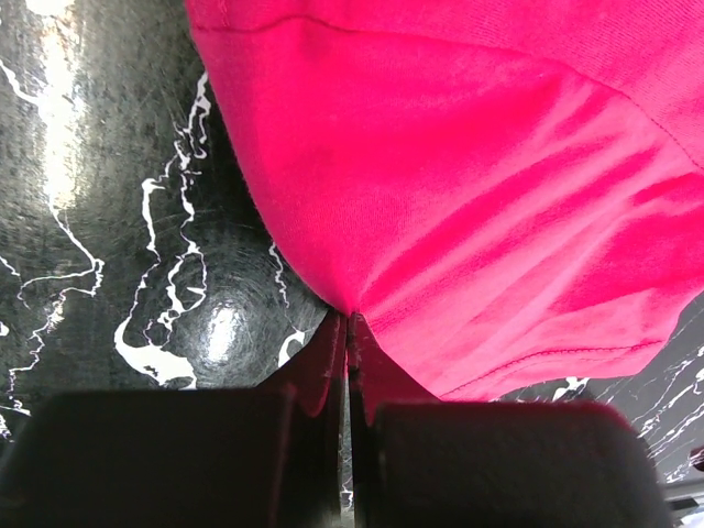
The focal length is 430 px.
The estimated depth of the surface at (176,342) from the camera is 6 inches.
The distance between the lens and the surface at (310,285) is 5 inches.
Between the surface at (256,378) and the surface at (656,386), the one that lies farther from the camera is the surface at (656,386).
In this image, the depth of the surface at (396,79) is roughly 4 inches.
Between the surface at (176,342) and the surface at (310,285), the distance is 2 inches.
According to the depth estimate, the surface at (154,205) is 4 inches from the camera.
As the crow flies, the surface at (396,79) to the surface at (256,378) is 5 inches.
